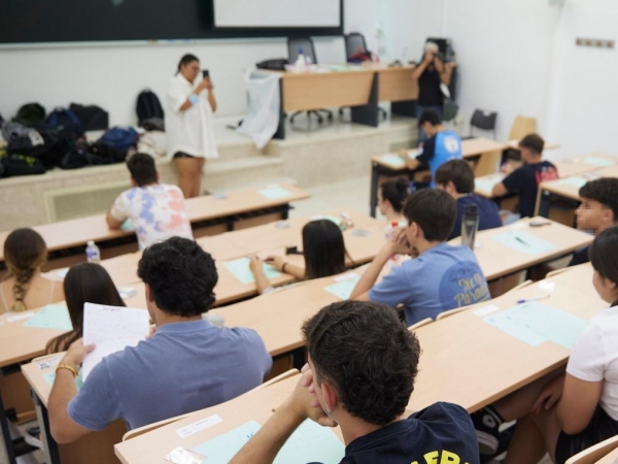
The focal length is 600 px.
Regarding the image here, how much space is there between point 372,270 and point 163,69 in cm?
603

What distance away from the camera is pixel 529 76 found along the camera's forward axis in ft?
26.0

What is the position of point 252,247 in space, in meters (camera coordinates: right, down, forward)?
(-0.35, 0.10, 3.73)

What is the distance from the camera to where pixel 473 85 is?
8796 mm

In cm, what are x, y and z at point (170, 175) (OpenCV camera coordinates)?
(-151, -61, 659)

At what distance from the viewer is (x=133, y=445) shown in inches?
68.0

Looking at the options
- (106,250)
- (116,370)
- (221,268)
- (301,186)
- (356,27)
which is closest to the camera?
(116,370)

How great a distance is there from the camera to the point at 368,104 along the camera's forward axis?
820cm

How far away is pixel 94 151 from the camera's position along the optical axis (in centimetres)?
646

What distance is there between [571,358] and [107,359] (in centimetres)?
148

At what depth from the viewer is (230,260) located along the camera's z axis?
3481 millimetres

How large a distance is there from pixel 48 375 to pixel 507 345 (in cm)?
173

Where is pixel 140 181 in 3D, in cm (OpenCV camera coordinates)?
(-109, -32, 392)

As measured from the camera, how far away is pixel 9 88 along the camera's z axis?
23.0 ft

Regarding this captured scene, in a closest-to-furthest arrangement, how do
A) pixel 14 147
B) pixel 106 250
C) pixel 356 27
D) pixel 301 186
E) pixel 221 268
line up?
pixel 221 268 < pixel 106 250 < pixel 14 147 < pixel 301 186 < pixel 356 27

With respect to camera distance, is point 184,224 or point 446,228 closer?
point 446,228

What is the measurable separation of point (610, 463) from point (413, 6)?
29.1 feet

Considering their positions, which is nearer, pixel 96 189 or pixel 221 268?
pixel 221 268

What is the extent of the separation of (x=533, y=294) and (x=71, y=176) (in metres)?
4.84

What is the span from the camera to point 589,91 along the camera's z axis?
728 centimetres

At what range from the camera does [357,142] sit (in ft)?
25.6

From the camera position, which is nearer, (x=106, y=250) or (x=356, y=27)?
(x=106, y=250)

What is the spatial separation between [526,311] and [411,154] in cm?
336
